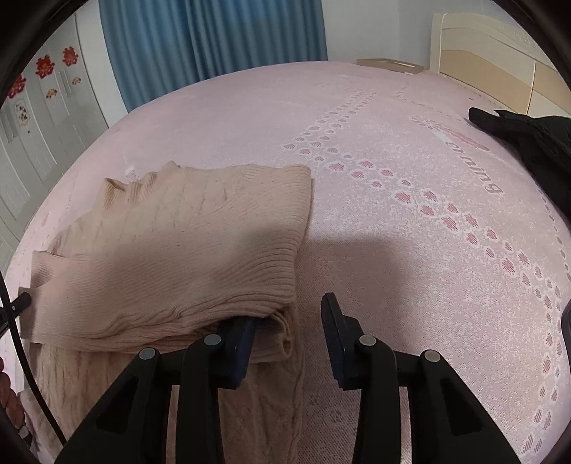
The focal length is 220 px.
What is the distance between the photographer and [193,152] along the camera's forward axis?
0.29m

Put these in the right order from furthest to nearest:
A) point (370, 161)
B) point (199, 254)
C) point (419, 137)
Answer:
point (419, 137) → point (370, 161) → point (199, 254)

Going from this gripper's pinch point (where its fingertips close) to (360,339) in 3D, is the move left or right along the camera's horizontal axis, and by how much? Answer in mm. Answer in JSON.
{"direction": "right", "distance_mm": 26}

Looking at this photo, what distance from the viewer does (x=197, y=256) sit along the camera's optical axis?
0.502 feet

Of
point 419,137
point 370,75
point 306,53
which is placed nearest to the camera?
point 419,137

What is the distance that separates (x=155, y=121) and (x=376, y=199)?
2.224ft

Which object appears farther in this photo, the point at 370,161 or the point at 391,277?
the point at 370,161

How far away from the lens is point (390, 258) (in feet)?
0.49

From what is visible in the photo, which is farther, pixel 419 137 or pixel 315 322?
pixel 419 137

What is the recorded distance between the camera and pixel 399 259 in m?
0.15

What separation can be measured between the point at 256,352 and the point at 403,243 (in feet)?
0.42

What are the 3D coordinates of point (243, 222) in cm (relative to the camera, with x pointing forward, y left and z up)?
(17.0, 3.7, 1.6)

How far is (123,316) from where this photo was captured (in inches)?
4.34

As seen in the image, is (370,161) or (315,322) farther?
(370,161)

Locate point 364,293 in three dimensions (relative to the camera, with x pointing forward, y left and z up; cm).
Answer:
(13.5, -4.8, -3.3)

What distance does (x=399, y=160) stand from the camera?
22.7 centimetres

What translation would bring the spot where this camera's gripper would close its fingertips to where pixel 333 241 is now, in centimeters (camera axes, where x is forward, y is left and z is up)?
(3.4, -3.2, 3.8)

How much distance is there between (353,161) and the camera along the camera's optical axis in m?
0.23

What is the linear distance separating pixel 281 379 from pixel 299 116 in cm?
37.0

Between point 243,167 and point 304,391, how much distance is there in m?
0.21

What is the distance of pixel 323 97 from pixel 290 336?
1.566 ft

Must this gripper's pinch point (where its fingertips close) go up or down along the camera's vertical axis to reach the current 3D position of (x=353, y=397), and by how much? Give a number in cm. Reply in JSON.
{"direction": "down", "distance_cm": 4.8}

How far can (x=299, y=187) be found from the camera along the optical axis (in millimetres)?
188

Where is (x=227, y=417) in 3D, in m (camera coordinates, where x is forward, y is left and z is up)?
(0.090, 0.034, -0.095)

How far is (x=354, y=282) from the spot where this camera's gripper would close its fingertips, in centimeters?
4.4

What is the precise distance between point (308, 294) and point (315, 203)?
85 millimetres

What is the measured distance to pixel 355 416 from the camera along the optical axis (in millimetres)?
88
